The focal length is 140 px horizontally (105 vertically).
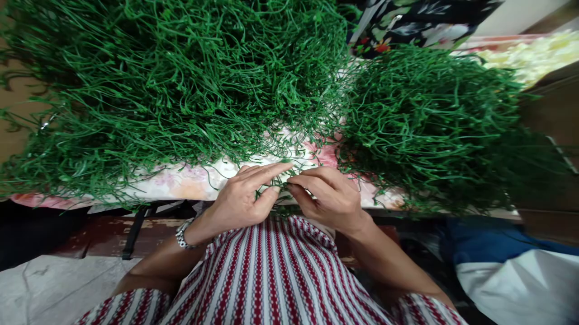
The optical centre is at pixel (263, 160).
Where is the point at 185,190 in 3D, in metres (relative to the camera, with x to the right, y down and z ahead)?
(-0.157, 0.081, 0.289)

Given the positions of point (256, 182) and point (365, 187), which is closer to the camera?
point (256, 182)

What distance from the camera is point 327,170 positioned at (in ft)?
0.526

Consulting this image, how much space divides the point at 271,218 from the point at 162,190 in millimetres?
256

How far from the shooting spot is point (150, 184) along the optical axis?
0.295 meters

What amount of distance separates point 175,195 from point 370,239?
33.3cm

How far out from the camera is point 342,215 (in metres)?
0.149

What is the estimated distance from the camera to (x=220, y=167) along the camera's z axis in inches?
11.87

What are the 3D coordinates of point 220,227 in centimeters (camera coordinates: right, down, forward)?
(-4.9, 10.3, 16.4)

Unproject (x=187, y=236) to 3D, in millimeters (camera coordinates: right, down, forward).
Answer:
(-97, 130, 184)

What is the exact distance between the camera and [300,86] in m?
0.271

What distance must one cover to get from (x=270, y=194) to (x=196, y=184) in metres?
0.190

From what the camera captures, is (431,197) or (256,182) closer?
(256,182)

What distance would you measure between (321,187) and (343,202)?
0.092 feet

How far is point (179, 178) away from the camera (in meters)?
0.299

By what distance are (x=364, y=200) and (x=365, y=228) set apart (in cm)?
10.3

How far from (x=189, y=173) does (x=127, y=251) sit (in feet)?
1.806

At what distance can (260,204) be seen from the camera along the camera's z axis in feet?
0.519

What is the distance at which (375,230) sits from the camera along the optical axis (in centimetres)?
19.4

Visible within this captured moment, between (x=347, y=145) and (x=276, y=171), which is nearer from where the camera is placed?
(x=276, y=171)

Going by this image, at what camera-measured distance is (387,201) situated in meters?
0.263
